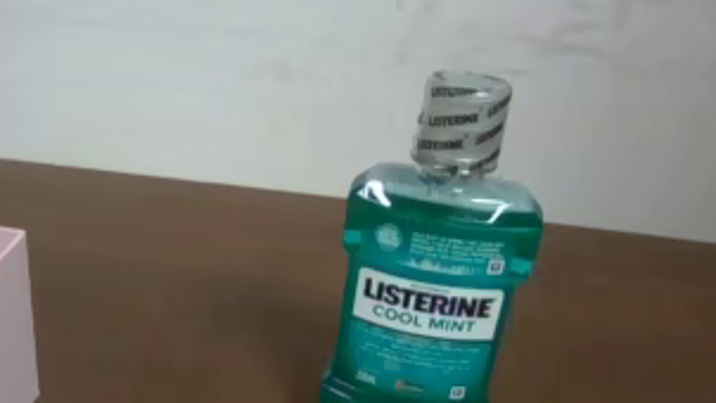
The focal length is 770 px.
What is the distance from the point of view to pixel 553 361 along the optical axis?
18.19 inches

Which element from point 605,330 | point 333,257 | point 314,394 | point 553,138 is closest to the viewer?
point 314,394

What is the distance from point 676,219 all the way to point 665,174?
4.0 centimetres

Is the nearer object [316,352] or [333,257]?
[316,352]

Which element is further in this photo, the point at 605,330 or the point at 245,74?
the point at 245,74

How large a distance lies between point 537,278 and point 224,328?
0.23 m

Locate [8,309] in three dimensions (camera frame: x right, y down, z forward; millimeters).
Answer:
(-150, 46, 309)

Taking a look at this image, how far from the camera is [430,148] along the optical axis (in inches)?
12.40

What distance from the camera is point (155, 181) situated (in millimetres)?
626

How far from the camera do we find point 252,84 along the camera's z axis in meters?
0.60

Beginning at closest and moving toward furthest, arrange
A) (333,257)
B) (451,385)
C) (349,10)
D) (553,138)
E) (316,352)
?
(451,385) < (316,352) < (333,257) < (349,10) < (553,138)

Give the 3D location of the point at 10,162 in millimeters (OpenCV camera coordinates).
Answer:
(-298, -36, 627)

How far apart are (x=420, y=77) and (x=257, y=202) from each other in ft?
0.51

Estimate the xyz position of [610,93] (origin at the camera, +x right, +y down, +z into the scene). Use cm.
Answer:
(17.5, -7.5, 60.5)

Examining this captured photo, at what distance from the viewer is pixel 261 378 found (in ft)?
1.33

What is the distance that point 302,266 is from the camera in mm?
525

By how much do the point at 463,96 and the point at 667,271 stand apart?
350 millimetres

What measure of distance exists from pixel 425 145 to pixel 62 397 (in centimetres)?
21.7

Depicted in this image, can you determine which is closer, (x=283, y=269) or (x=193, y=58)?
(x=283, y=269)

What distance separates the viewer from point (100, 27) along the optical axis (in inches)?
23.04

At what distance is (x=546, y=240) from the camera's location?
0.61m

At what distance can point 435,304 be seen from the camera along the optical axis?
1.065 ft

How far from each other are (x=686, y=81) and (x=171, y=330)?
40.2 cm
